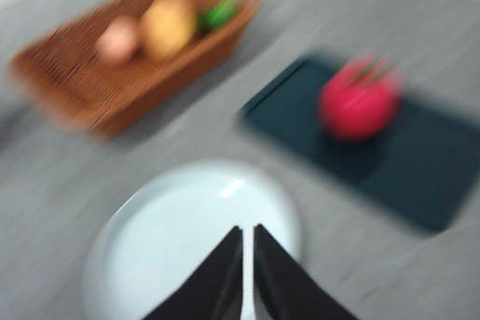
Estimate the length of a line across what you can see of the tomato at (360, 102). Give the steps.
Actual size: about 7.7 cm
Edge pixels: (334, 76), (384, 126)
Size in pixels = sqrt((384 - 334)^2 + (126 - 76)^2) = 71 px
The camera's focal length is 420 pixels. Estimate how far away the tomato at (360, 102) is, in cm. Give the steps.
Distance = focal length * actual size / size in pixels = 420 * 7.7 / 71 = 45.5 cm
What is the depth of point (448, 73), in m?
0.56
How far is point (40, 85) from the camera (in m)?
0.50
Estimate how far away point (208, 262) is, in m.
0.10
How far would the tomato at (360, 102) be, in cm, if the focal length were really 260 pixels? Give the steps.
Distance = focal length * actual size / size in pixels = 260 * 7.7 / 71 = 28.2 cm
